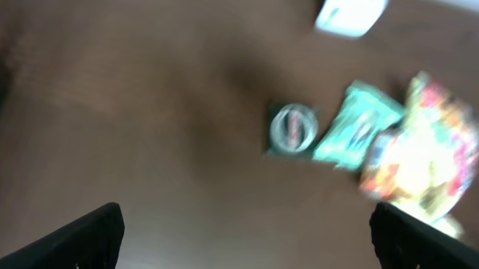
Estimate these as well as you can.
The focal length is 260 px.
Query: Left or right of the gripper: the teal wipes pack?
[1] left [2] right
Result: 2
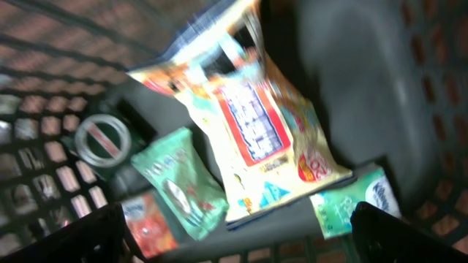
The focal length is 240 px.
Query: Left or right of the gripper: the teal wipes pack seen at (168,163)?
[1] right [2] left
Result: 2
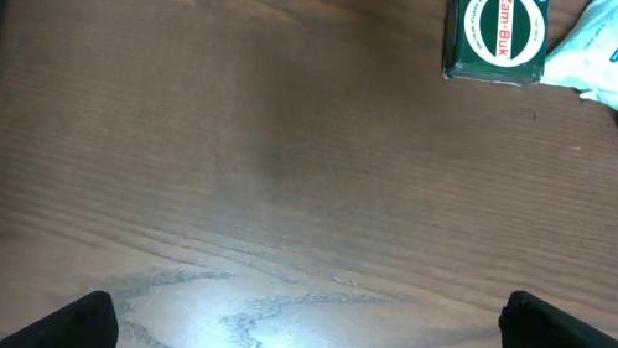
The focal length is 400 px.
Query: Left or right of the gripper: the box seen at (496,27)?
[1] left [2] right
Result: 2
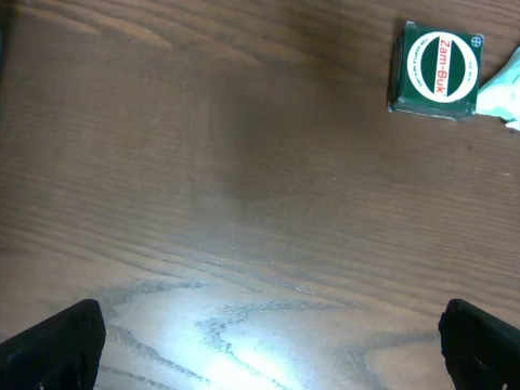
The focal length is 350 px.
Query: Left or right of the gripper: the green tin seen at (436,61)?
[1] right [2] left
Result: 1
